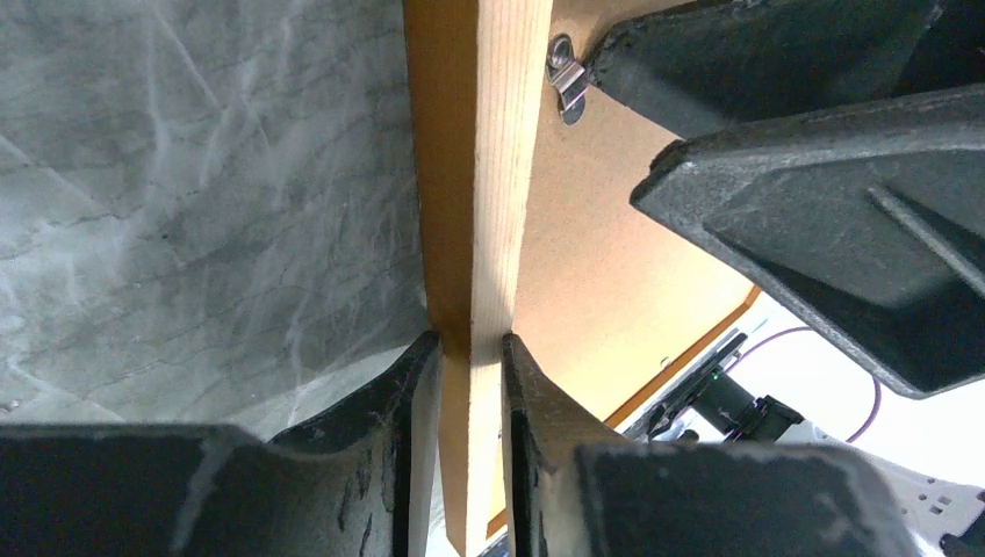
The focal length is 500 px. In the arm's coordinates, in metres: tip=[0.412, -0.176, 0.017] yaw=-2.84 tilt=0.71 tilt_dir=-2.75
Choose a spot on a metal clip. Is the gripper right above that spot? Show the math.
Metal clip: at (566, 72)
Where the gripper would land: (452, 321)
Offset right in the picture ~ 0.026 m
Offset up in the picture ~ 0.074 m
Picture right, in the arm's axes = (cos(yaw), sin(yaw)) = (cos(-2.84), sin(-2.84)) = (-0.955, -0.297)
Picture up, in the arm's axes = (-sin(yaw), cos(yaw)) = (0.297, -0.955)
Move = offset right * picture right + offset up * picture up = 0.026 * (-0.955, -0.297) + 0.074 * (0.297, -0.955) = (-0.003, -0.078) m
Goal = tip + move = (0.412, -0.176) + (-0.003, -0.078) = (0.409, -0.254) m
Length of the move = sqrt((-0.003)**2 + (-0.078)**2) = 0.078 m
Lined up (within 0.02 m)? 0.078 >= 0.02, so no
